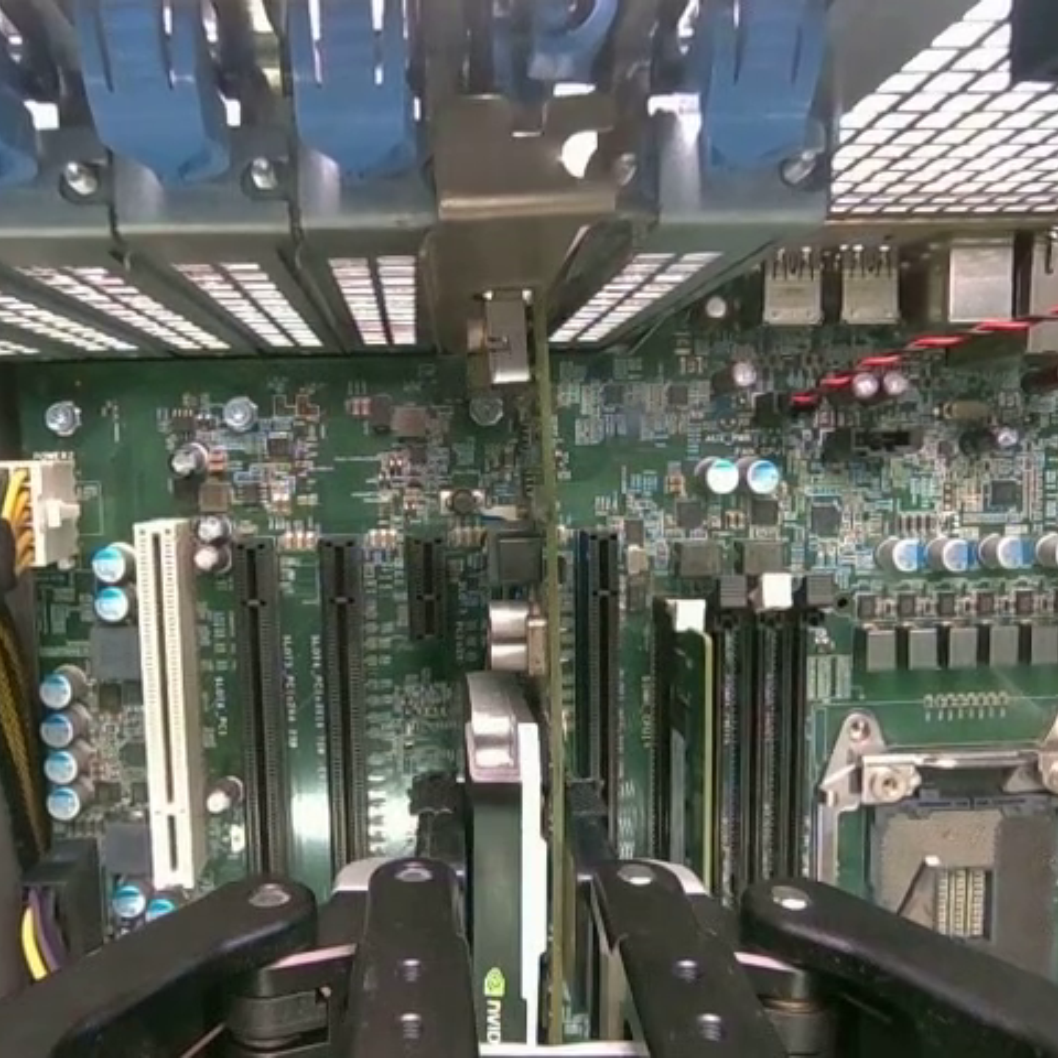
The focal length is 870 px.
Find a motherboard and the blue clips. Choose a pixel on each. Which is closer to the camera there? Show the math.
Motherboard: pixel (854, 441), depth: about 20.1 cm
Blue clips: pixel (347, 67), depth: about 8.3 cm
Depths: 8.3 < 20.1
Closer to the camera: blue clips
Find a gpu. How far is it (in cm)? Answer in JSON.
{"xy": [505, 772], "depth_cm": 13.3}
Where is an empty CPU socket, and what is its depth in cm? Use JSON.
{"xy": [953, 849], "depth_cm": 22.0}
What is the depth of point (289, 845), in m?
0.215
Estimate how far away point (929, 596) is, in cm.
21.6
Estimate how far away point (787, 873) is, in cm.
21.9
